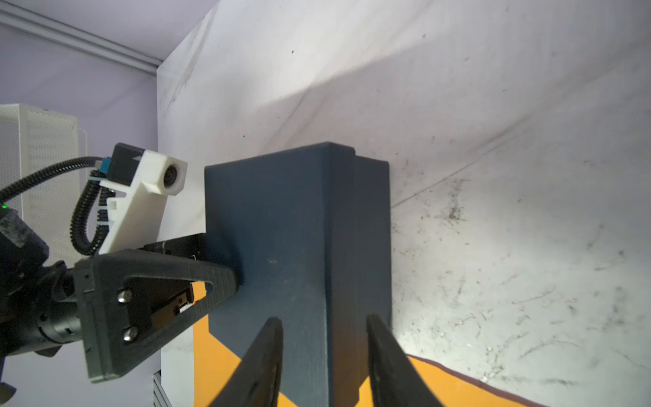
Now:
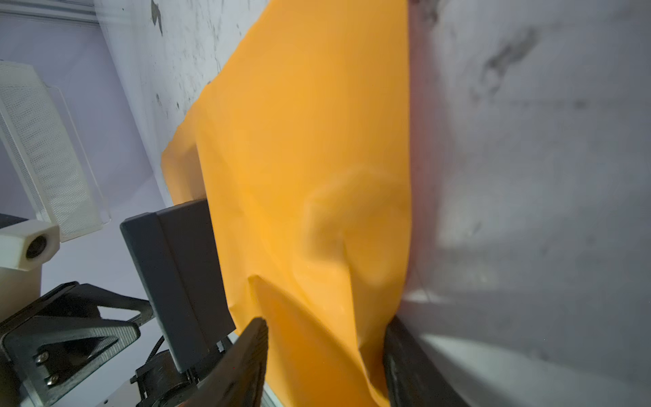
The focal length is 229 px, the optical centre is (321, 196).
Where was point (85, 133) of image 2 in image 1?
hidden
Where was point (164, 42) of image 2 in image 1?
hidden
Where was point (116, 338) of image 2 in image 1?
out of view
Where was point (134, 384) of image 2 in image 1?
out of view
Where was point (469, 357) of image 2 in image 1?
out of view
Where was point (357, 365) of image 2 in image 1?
out of view
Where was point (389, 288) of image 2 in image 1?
out of view
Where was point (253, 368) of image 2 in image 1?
on the gripper
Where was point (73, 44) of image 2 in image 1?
[118, 88]
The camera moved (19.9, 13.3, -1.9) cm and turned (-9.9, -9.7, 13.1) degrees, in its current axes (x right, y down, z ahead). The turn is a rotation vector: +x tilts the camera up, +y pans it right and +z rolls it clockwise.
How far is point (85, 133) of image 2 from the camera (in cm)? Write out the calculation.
Same point in image 1: hidden, so can't triangulate
Depth by eye ≈ 57.8 cm
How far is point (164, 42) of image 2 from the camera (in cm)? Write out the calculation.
Same point in image 1: hidden, so can't triangulate
Depth by eye ≈ 21.1 cm
